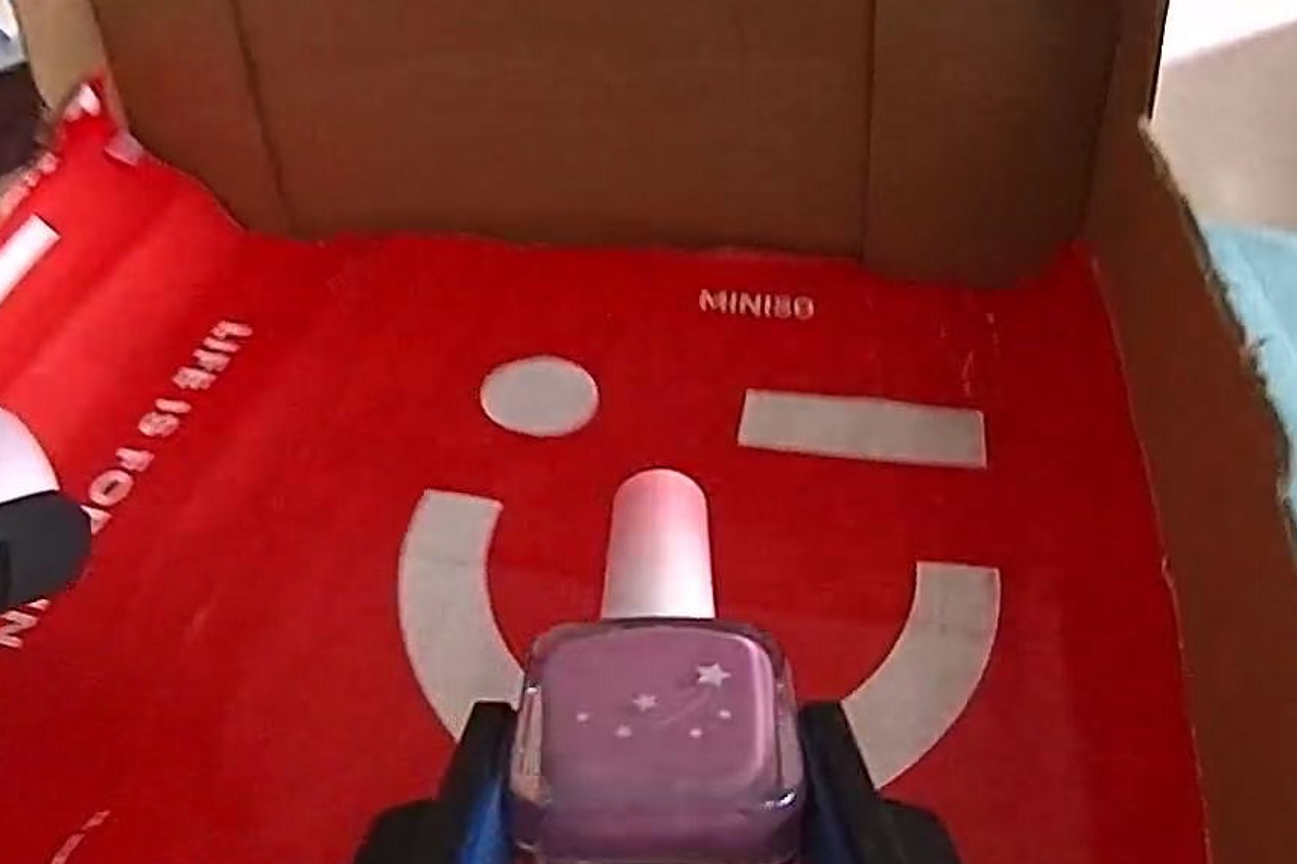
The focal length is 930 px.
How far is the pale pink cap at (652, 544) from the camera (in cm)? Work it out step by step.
Physical size: about 1.5 cm
Edges: (609, 545), (709, 543)
Size in the image = sqrt((709 - 609)^2 + (545 - 543)^2) = 100 px
Depth = focal length * physical size / size in the image = 930 * 1.5 / 100 = 13.9 cm
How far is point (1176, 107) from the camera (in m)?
1.148
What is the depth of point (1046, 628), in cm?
19.0
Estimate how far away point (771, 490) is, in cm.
23.0
